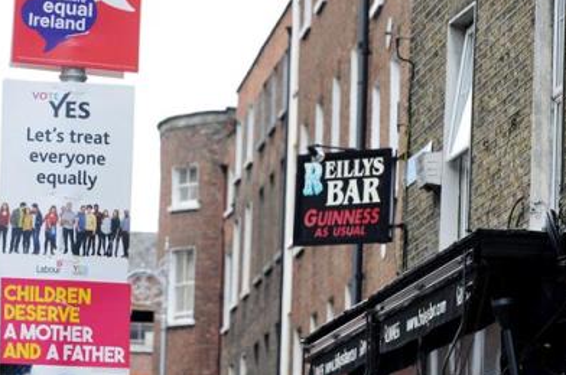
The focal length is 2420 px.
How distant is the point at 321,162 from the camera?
86.6ft

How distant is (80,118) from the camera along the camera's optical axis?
728 inches

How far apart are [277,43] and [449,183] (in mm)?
23465

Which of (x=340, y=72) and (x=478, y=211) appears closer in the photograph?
(x=478, y=211)

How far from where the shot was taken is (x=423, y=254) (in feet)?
78.3

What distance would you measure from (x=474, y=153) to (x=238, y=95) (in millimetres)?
33024

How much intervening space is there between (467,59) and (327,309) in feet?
49.4

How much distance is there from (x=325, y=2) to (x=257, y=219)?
10.8 meters

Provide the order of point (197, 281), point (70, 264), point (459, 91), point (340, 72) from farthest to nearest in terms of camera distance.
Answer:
1. point (197, 281)
2. point (340, 72)
3. point (459, 91)
4. point (70, 264)

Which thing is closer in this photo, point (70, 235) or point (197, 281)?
point (70, 235)

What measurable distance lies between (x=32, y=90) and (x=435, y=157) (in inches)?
224

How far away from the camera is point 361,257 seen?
33.5 m

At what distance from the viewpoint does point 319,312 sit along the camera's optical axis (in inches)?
1502

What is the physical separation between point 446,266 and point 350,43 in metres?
18.5

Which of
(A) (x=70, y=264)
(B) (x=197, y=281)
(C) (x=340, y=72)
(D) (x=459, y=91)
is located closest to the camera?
(A) (x=70, y=264)

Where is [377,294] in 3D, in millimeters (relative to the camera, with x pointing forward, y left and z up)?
(21085, -825, -938)

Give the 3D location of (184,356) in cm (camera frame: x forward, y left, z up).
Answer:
(5726, 234, -402)

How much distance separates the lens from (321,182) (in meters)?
26.4

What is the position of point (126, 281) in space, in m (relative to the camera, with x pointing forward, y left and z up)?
(18.24, 1.18, -0.71)

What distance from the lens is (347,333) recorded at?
74.4 ft

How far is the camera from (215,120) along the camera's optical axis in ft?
193

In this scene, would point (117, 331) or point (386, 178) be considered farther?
point (386, 178)

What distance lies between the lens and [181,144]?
5956cm
